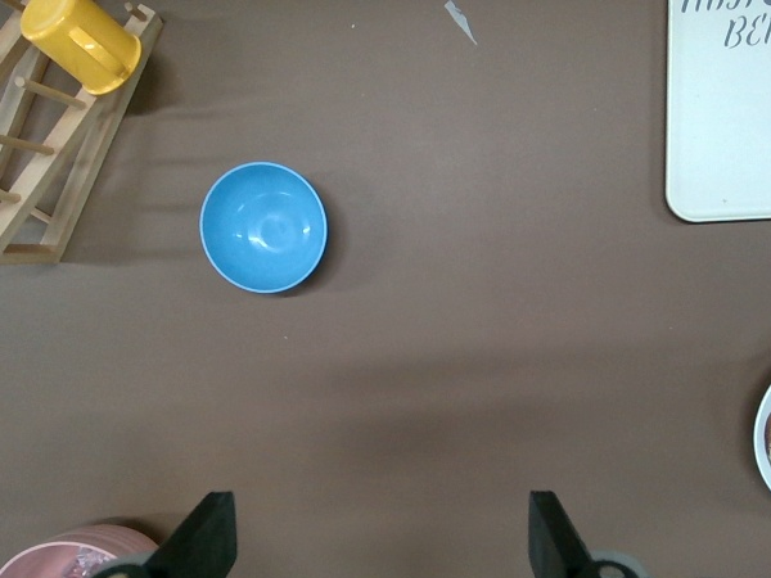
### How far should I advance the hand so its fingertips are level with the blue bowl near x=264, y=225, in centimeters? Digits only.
40.0

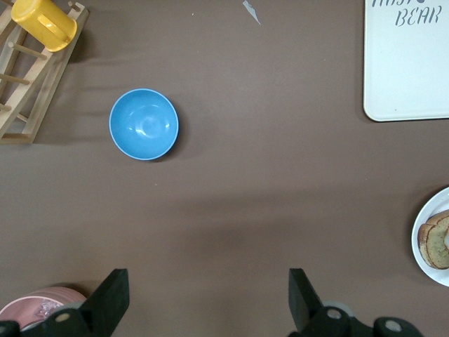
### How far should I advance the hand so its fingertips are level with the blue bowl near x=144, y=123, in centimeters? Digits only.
40.0

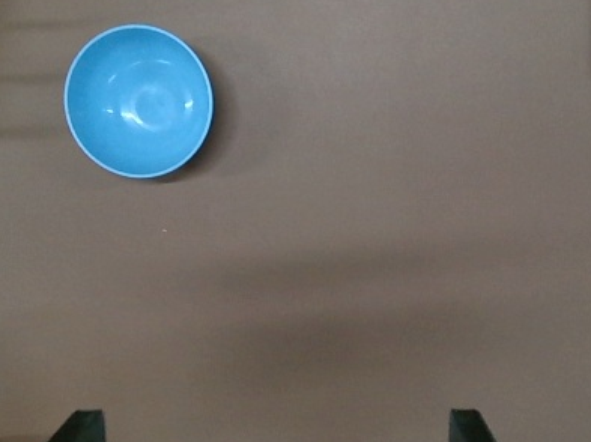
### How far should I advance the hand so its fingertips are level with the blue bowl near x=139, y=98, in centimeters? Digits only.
40.1

